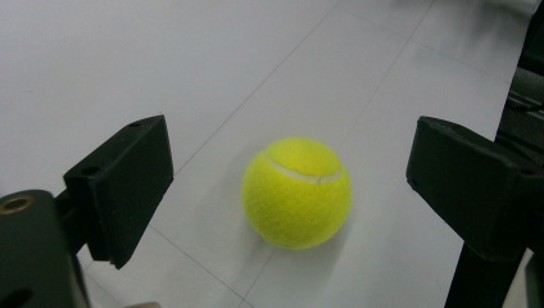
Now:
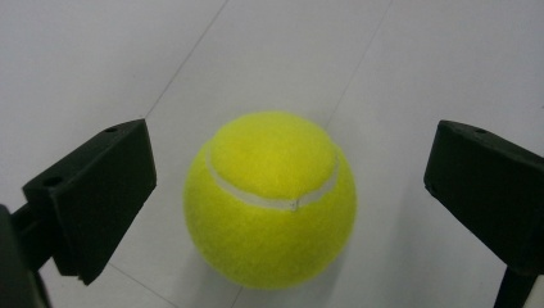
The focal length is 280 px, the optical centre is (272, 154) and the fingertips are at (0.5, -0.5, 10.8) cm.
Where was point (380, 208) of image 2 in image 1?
[370, 209]
